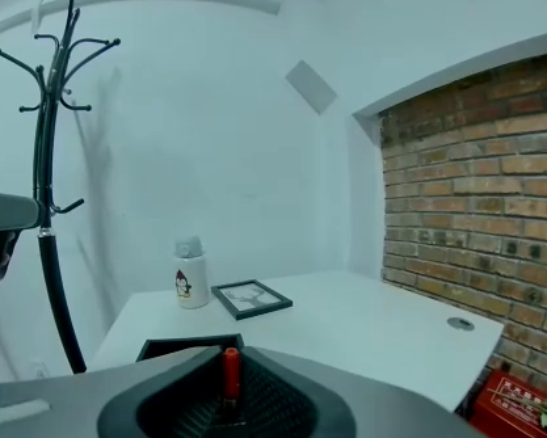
- Estimate the distance from the camera to the surface at (206, 84). No need to be exact. Reply in plain English.
- It's 673 mm away.
- If you measured from the camera, would the surface at (130, 79) or the surface at (331, 308) be closer? Reply in plain English.
- Pretty sure it's the surface at (331, 308).
- The surface at (79, 116) is how far from the camera? No need to be exact. Reply in plain English.
- 473 mm or so.
- How far away from the viewer does the surface at (100, 328) sit? No need to be exact. Reply in plain English.
- 474 mm, roughly.
